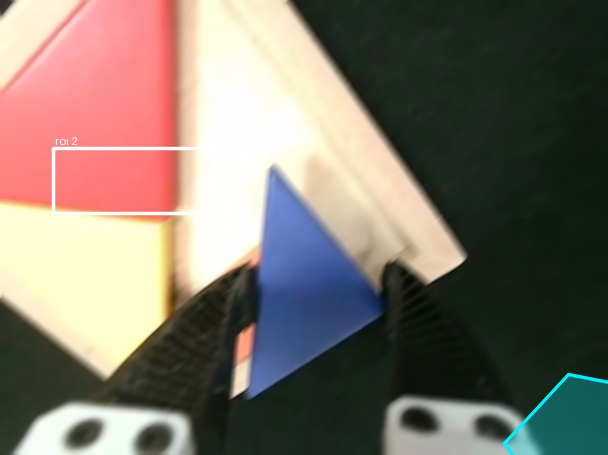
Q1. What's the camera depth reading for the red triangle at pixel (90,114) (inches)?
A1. 4.4

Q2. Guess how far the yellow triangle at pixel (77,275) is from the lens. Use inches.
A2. 5.3

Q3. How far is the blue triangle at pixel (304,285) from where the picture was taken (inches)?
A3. 5.0

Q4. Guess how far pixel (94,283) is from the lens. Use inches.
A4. 5.3

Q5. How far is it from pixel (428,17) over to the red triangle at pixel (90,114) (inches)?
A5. 3.5

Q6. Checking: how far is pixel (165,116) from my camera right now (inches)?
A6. 4.5

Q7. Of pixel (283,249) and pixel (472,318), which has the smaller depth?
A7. pixel (283,249)

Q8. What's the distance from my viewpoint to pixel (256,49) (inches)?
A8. 4.3

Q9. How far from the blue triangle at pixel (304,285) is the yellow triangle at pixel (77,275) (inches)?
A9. 2.8

